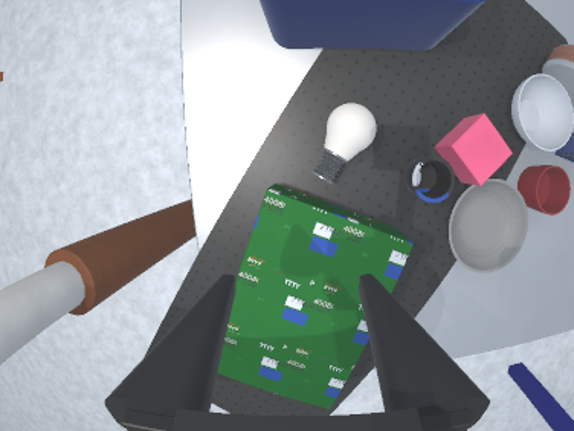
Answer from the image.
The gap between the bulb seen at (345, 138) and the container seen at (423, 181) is 4.5 centimetres.
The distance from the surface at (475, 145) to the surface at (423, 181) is 6.9 centimetres.
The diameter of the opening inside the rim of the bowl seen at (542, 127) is 7.8 centimetres.
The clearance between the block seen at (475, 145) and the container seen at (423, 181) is 0.9 centimetres.
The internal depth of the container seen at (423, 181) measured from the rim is 3.5 centimetres.
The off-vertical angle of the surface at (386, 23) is 0 degrees.
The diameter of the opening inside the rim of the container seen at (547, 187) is 4.9 centimetres.
